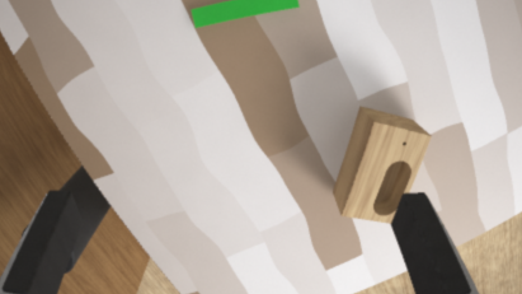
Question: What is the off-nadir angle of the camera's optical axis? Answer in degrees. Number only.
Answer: 22

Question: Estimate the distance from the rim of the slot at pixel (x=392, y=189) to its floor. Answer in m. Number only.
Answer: 0.029

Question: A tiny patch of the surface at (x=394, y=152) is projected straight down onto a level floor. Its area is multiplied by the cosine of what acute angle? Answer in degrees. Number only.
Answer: 0

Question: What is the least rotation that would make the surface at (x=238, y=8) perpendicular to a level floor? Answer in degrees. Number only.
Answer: 90

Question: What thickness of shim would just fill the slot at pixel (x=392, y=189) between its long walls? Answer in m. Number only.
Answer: 0.030

